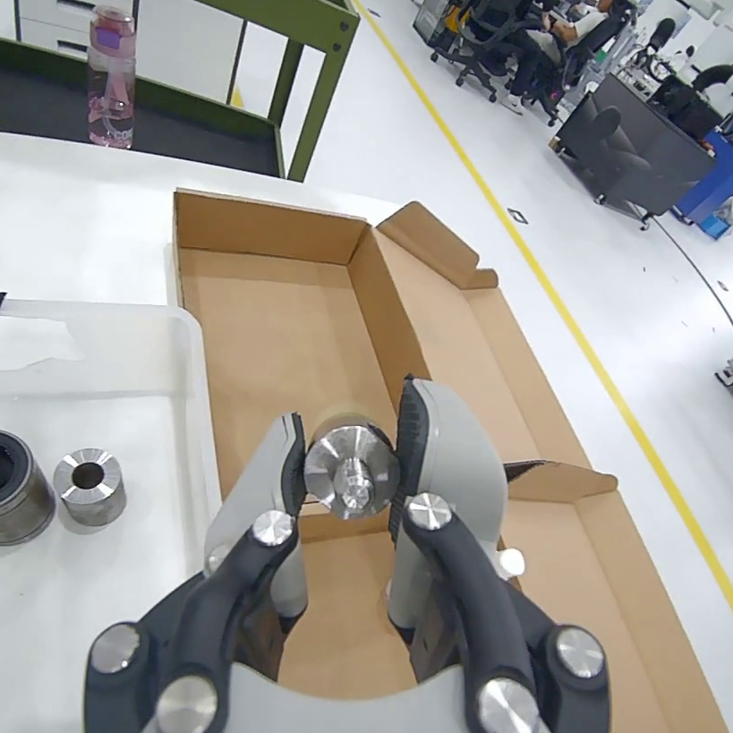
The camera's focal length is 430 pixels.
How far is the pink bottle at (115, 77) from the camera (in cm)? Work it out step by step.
Real span ≈ 7.8 cm
Edge pixels: (87, 77), (136, 77)
Span in the image = 136 - 87 = 49 px
Depth = focal length * real span / span in the image = 430 * 7.8 / 49 = 68.4 cm
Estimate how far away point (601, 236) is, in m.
2.889
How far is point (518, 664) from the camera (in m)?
0.063
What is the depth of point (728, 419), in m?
2.283
